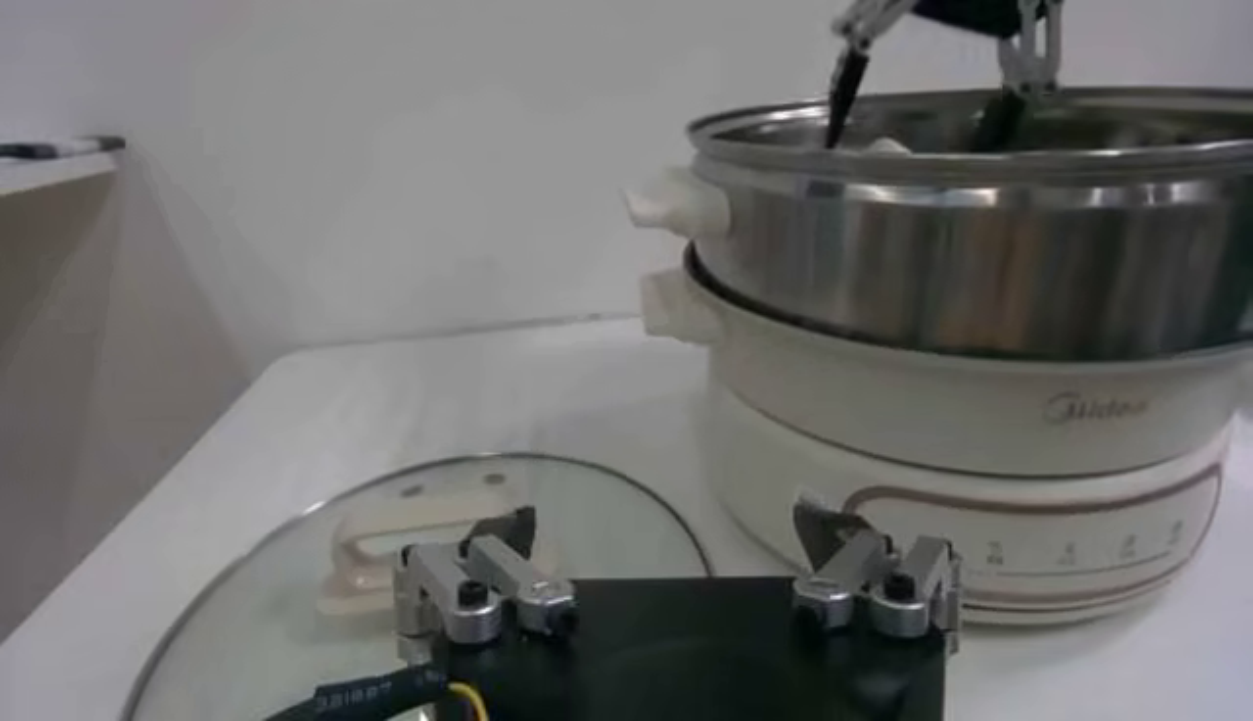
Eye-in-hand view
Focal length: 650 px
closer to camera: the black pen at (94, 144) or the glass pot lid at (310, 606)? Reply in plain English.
I'd say the glass pot lid.
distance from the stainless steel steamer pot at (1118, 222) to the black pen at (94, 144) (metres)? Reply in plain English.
About 0.737 m apart.
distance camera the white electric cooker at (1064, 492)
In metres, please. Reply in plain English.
0.263 m or so.
